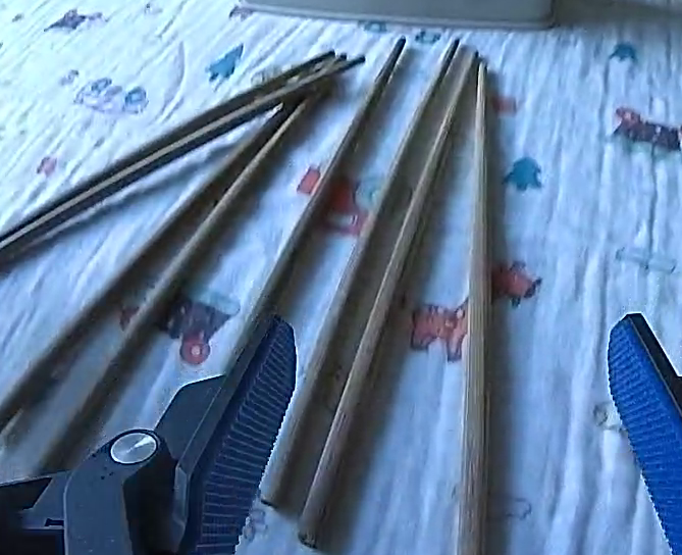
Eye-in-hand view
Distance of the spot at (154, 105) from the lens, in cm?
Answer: about 30.9 centimetres
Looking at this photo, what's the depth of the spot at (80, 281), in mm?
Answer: about 241 millimetres
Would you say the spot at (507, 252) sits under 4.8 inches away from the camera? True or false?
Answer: false
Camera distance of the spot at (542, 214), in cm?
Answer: about 22.7 centimetres
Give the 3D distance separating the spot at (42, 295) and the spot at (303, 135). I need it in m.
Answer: about 0.134 metres
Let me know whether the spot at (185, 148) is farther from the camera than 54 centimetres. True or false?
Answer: false
